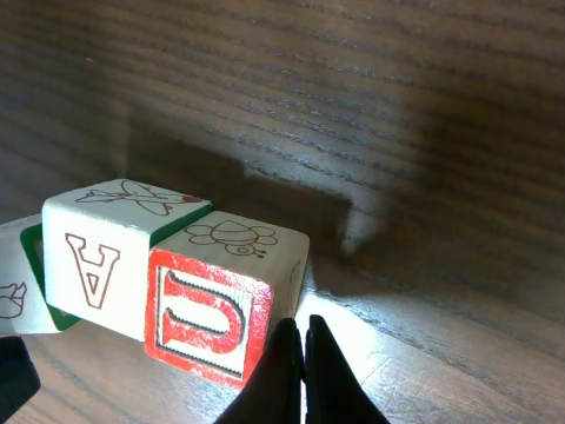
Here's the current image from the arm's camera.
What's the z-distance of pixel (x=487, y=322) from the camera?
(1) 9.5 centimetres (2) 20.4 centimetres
(1) 9.5 centimetres
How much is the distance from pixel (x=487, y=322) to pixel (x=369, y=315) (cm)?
3.0 centimetres.
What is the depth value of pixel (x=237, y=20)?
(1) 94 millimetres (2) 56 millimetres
(1) 94 millimetres
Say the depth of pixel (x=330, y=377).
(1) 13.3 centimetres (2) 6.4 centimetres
(2) 6.4 centimetres
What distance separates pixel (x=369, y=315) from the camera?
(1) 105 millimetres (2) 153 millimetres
(1) 105 millimetres
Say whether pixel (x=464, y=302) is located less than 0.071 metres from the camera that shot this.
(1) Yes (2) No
(2) No
